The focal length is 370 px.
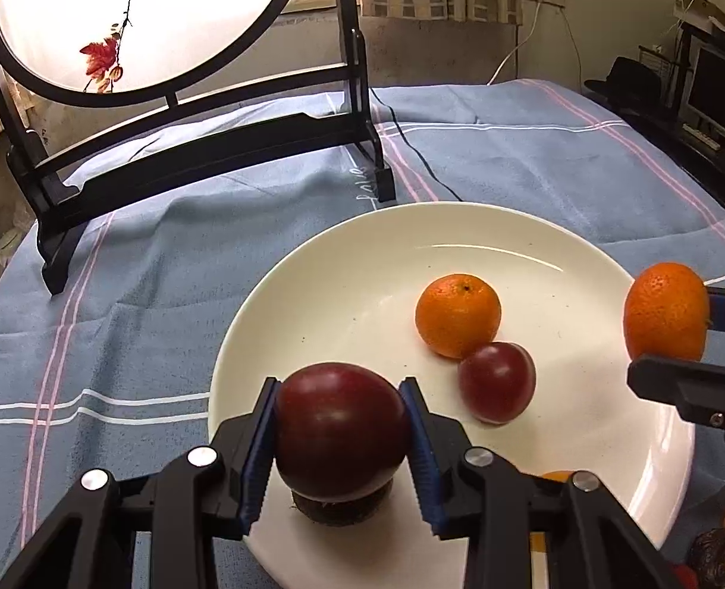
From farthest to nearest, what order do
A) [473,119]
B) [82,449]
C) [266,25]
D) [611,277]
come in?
[473,119]
[266,25]
[611,277]
[82,449]

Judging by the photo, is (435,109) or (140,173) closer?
(140,173)

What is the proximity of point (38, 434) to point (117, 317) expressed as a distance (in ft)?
0.358

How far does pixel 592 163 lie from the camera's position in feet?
1.158

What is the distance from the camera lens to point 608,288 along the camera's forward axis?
199 mm

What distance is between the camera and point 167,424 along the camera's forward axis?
179 millimetres

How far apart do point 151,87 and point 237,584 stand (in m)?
0.360

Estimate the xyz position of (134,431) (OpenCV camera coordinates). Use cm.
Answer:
(-13.3, 8.0, 17.3)

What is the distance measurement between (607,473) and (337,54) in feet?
3.417

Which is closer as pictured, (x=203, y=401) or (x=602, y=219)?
(x=203, y=401)

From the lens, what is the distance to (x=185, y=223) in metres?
0.302

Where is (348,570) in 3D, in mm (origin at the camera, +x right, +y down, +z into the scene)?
(-4, 113, 119)

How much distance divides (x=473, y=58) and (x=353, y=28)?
861 mm

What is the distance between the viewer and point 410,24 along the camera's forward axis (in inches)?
31.72

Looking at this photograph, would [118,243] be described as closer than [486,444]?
No

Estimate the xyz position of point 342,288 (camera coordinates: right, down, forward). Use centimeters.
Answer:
(-1.2, -0.3, 22.4)

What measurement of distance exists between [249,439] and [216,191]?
0.318 meters

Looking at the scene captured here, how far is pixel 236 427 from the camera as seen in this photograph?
0.088 metres

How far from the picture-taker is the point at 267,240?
28.9 cm

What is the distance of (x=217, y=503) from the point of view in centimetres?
6.4

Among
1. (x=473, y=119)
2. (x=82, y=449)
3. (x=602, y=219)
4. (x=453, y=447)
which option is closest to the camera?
(x=453, y=447)

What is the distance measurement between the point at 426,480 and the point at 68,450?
0.724 feet

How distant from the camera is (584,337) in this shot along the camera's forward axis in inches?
7.70
